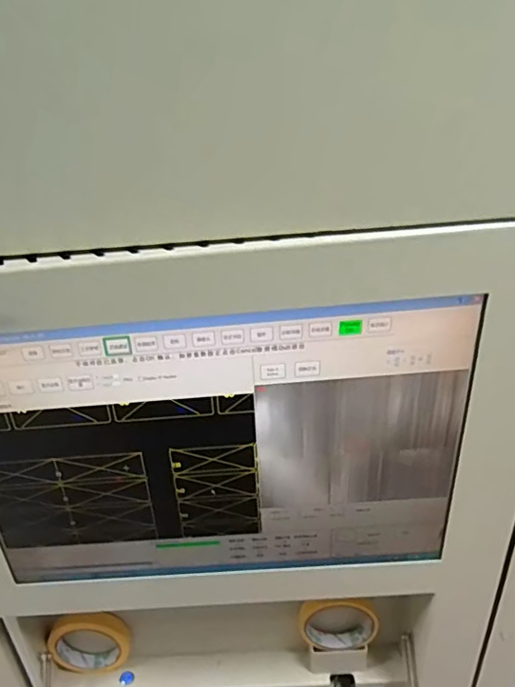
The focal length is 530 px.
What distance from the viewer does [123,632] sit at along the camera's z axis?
59.8 centimetres

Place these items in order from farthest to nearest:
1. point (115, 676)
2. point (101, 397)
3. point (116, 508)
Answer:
point (115, 676) → point (116, 508) → point (101, 397)

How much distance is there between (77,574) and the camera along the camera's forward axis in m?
0.474

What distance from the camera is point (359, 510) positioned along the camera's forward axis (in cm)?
46.0

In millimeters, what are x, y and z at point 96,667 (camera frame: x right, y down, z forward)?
(-200, 404, 594)

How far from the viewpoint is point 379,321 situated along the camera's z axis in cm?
39.8

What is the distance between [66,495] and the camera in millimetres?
437

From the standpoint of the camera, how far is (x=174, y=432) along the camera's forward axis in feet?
1.383

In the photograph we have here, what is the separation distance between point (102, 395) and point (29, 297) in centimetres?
8.8

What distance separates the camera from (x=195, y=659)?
2.008 ft

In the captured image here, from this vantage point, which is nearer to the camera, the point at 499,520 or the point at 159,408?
the point at 159,408

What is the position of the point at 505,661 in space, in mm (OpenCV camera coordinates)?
(265, 340, 538)

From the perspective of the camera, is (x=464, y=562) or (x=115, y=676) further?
(x=115, y=676)

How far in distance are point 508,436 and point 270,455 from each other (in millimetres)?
193

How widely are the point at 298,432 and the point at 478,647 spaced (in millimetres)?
334

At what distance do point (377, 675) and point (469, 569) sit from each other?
21.8 centimetres

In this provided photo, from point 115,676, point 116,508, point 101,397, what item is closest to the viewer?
point 101,397

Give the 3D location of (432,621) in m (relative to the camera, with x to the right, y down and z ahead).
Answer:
(0.178, 0.284, 0.515)

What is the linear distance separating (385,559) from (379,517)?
4.9 cm

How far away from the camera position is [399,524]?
0.470m

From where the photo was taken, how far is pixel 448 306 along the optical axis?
1.291ft

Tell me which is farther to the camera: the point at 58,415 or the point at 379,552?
the point at 379,552

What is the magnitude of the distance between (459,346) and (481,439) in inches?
3.50
